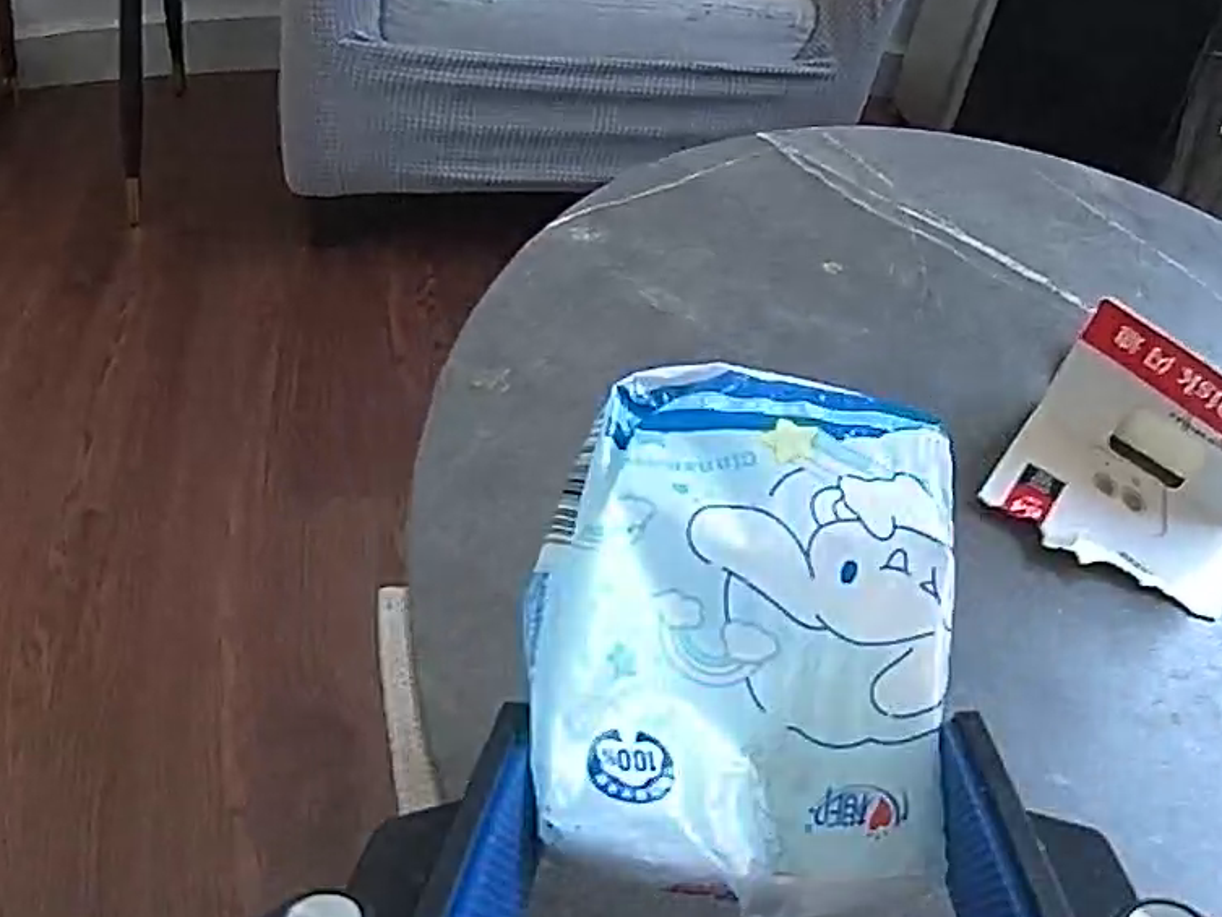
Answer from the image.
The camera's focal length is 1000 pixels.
[INFO] the light blue tissue pack @ column 747, row 638 grip opening: 5.4 centimetres
